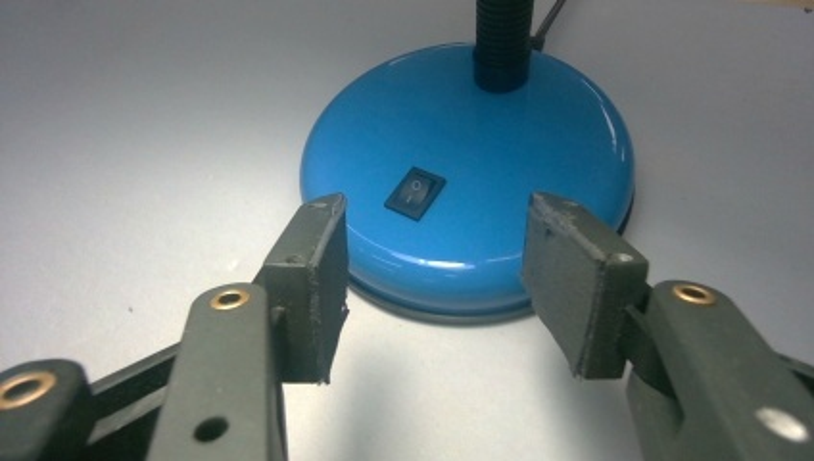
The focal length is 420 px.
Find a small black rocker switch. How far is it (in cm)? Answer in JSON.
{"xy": [417, 193], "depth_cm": 15.7}
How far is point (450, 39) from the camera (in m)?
0.24
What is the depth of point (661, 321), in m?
0.07
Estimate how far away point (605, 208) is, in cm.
14.8
